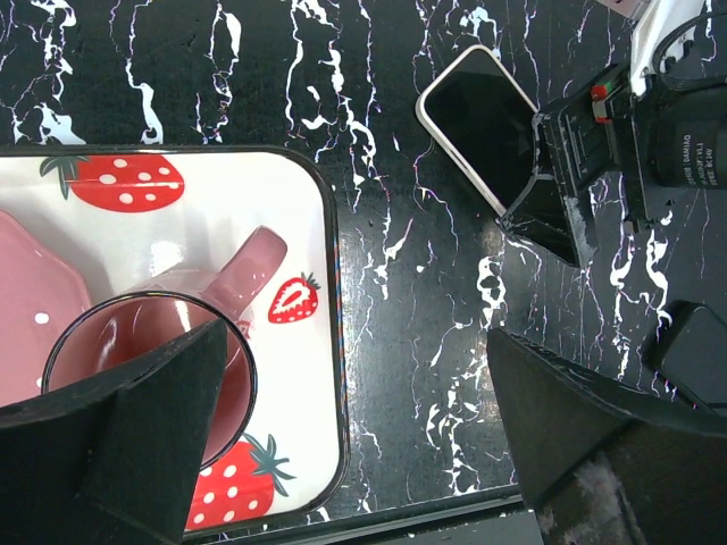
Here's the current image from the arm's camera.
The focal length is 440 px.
Roughly how far is the surface at (273, 446) from the surface at (608, 57) in the actual scene?
Answer:
41.2 cm
Roughly how far is the surface at (402, 358) from the surface at (262, 480) in the actual scene?
Answer:
13.8 cm
Roughly how far is the surface at (707, 333) from the surface at (444, 262) in the actual scene?
Answer:
27.4 cm
